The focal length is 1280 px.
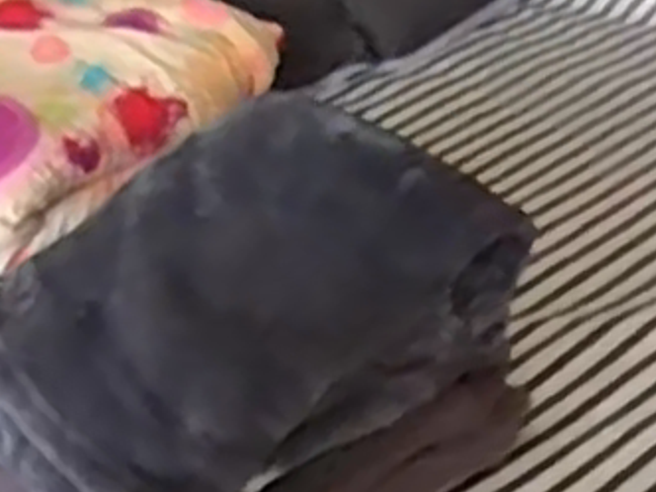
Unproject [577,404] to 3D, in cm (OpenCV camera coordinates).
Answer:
(17.4, 11.0, 91.9)

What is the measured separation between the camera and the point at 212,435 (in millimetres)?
681

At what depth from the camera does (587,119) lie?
124.5 cm

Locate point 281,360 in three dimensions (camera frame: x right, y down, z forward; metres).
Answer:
(-0.025, 0.062, 0.701)

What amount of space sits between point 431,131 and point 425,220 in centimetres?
44.6

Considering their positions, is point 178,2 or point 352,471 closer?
point 352,471

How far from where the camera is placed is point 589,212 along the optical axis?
112.0cm

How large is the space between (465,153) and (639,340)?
0.272 m

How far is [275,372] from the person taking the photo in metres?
0.696

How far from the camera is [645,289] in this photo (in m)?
1.030

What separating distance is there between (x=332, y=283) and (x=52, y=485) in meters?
0.192

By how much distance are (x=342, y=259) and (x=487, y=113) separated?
537 millimetres

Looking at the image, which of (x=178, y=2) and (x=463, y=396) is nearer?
(x=463, y=396)

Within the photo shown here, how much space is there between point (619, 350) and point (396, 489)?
254mm

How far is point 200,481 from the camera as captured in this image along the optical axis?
2.200 ft

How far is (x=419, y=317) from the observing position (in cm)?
73.9

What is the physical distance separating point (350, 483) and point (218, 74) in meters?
0.430

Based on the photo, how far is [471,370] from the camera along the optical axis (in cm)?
85.1

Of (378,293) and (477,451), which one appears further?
(477,451)

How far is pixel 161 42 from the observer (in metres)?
1.083

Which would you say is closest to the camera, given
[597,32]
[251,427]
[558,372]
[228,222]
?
[251,427]

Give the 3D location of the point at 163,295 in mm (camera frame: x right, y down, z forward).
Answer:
(-96, 29, 742)

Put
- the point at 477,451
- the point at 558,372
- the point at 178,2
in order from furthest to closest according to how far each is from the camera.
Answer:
the point at 178,2, the point at 558,372, the point at 477,451
